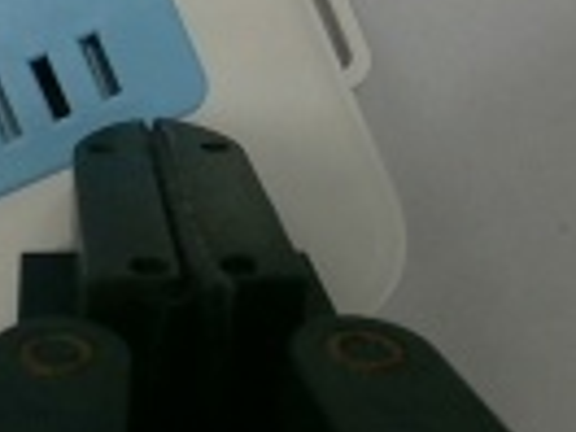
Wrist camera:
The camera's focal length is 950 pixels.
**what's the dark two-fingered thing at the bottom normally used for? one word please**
gripping

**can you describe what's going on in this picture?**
a dark two-fingered gripper with its jaws close together reaches in from the bottom of the frame. beyond it is a white plastic object with rounded corners and a light blue panel that has rectangular slots in it. it all sits on a plain grey surface, and the image is a bit blurry.

**The end socket located at (x=24, y=15): less than 0.081 m from camera? Return a boolean.**
false

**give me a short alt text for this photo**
dark gripper over a white and blue slotted object

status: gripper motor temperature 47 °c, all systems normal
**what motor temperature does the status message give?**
47 °c

